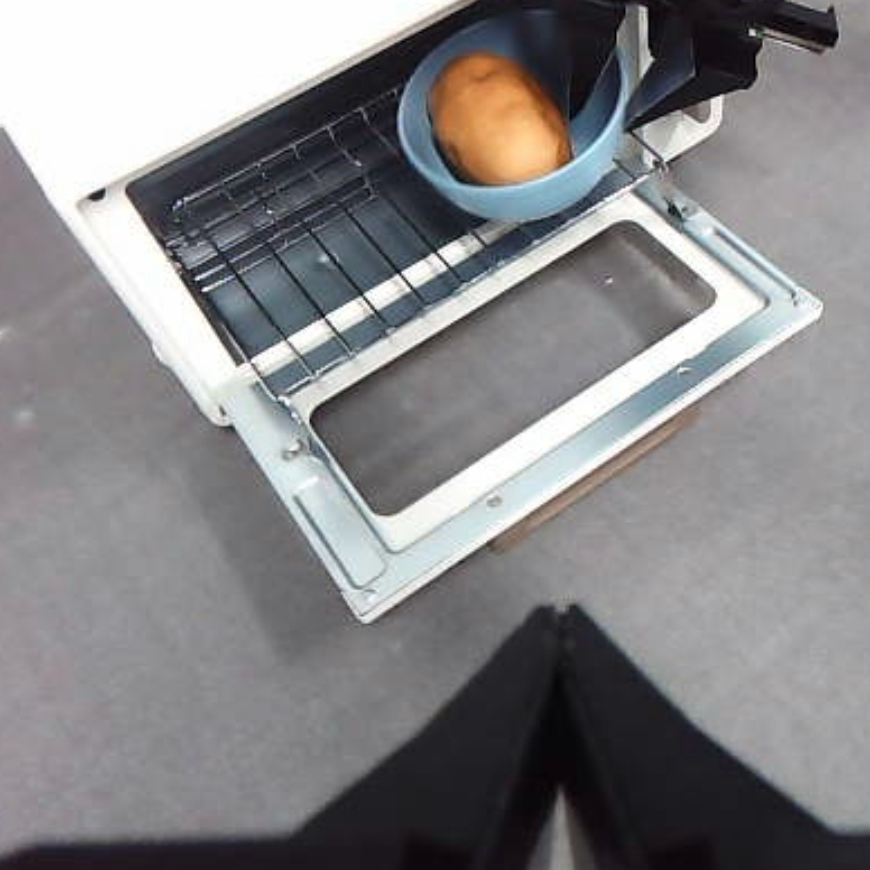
1. Check the distance from my fingertips to the potato seen at (498,117).
I estimate 17.5 inches.
